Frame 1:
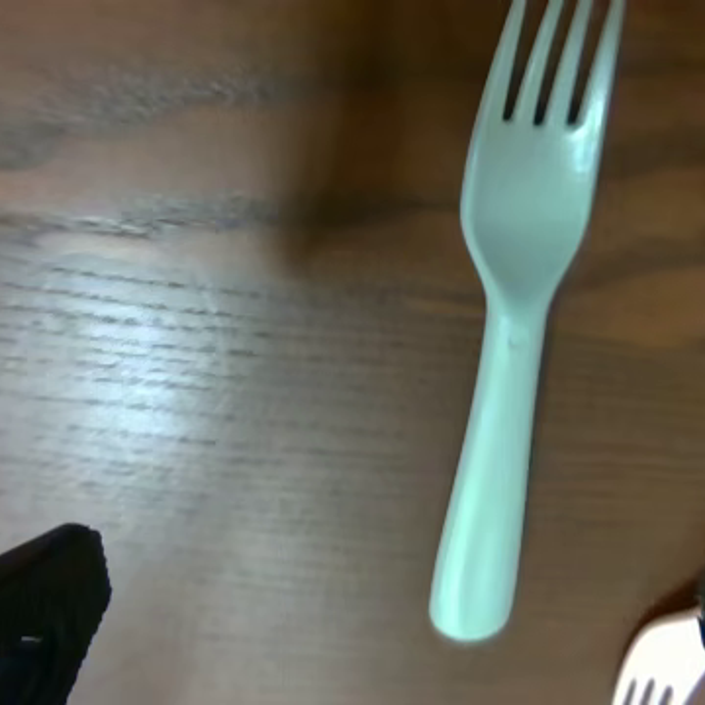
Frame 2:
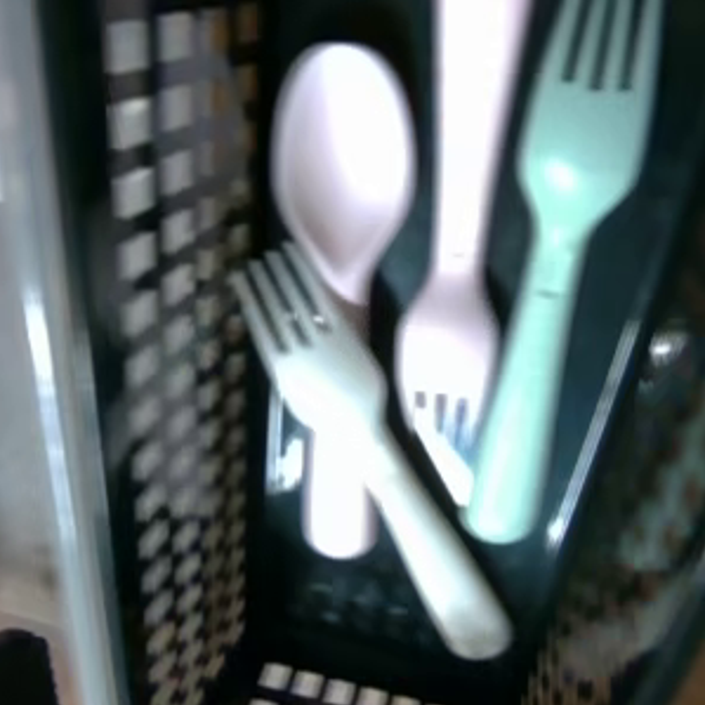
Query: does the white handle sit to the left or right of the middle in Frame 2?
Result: Right
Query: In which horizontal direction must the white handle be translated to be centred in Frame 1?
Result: Left
